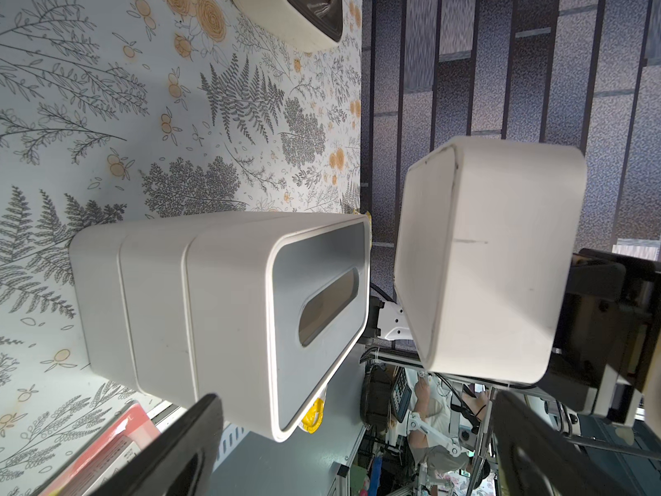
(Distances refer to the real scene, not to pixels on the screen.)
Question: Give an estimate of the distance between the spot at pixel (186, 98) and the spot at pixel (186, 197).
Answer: The distance from the spot at pixel (186, 98) to the spot at pixel (186, 197) is 94 mm.

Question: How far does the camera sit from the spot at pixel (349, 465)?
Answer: The z-distance from the camera to the spot at pixel (349, 465) is 840 mm.

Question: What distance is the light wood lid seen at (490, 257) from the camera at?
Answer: The distance from the camera to the light wood lid seen at (490, 257) is 125 mm.

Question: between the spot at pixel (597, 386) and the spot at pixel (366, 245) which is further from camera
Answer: From the camera's viewpoint, the farther of the spot at pixel (597, 386) and the spot at pixel (366, 245) is the spot at pixel (366, 245).

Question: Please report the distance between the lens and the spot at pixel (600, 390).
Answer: The spot at pixel (600, 390) is at a depth of 156 mm.

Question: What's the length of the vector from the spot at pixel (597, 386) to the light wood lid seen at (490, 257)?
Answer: The straight-line distance between the spot at pixel (597, 386) and the light wood lid seen at (490, 257) is 121 mm.

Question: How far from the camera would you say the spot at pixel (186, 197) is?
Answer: From where the picture was taken, the spot at pixel (186, 197) is about 307 mm away.

